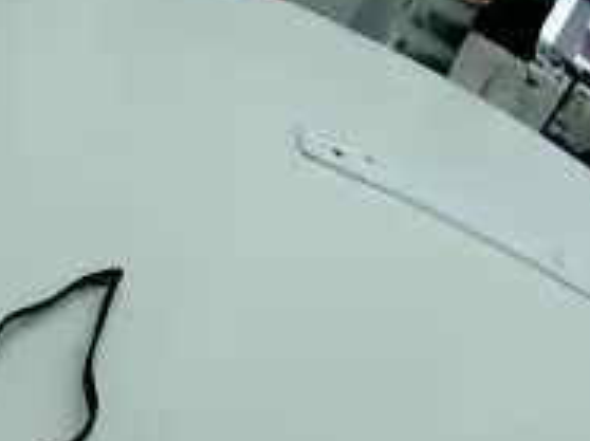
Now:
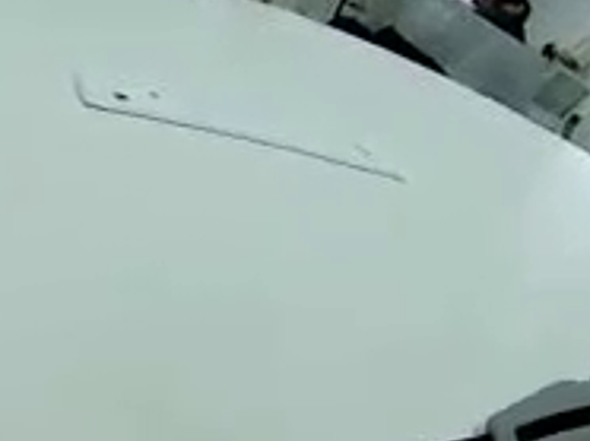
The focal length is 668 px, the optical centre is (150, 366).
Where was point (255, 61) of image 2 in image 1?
[466, 152]
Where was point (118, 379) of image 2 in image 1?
[293, 424]
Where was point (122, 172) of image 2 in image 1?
[328, 228]
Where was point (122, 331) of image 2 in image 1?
[305, 379]
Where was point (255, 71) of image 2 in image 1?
[465, 161]
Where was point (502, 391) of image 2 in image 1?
out of view
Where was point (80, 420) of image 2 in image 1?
out of view
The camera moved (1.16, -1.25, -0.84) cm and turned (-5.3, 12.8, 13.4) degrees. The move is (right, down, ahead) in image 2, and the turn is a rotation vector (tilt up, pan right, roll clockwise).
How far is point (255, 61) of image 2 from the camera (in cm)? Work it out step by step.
Same point in image 1: (466, 152)
Lens distortion: too large to triangulate
Depth by eye: about 67.8 cm
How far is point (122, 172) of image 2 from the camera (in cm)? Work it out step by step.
Same point in image 1: (328, 228)
Lens distortion: too large to triangulate
Depth by eye: about 38.7 cm
